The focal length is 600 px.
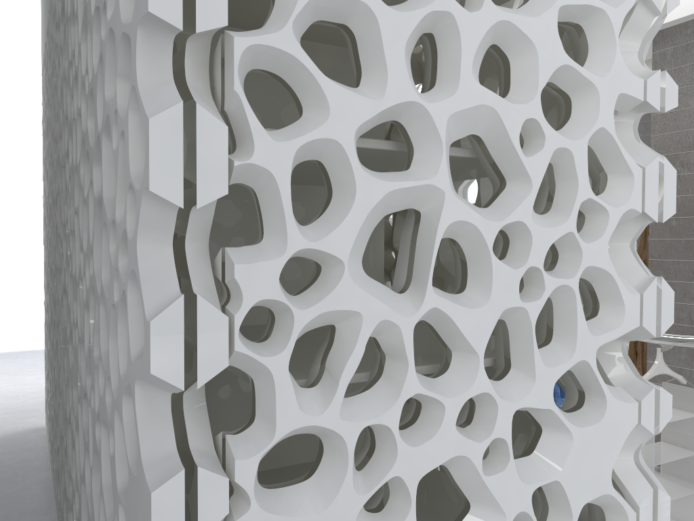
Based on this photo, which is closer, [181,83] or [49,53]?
[181,83]

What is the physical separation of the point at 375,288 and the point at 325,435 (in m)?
0.28

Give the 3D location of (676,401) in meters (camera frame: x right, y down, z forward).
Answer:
(1.70, 0.73, 3.10)

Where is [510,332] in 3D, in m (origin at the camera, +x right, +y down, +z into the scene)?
(0.35, 0.16, 1.30)

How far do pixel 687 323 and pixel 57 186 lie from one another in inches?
149

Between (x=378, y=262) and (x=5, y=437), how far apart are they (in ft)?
14.3

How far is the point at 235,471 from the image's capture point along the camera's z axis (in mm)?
962

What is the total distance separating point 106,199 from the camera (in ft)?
4.54

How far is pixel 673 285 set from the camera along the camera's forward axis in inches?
149

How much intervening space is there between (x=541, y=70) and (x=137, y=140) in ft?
2.69

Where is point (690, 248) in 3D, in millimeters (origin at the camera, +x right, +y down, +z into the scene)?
(2105, -73, 3678)

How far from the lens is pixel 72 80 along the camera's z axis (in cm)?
215

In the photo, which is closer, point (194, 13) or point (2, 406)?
point (194, 13)

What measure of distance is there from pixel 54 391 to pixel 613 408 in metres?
3.48

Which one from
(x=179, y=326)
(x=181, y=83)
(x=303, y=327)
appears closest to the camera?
(x=179, y=326)

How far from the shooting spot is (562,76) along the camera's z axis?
1327mm

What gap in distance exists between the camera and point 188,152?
3.20 ft

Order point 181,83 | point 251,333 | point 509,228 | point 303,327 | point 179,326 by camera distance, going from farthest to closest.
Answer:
point 251,333
point 509,228
point 181,83
point 303,327
point 179,326

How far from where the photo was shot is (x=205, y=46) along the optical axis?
102cm

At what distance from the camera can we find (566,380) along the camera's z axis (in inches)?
57.6

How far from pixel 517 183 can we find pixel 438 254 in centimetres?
88

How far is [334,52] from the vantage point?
2068mm
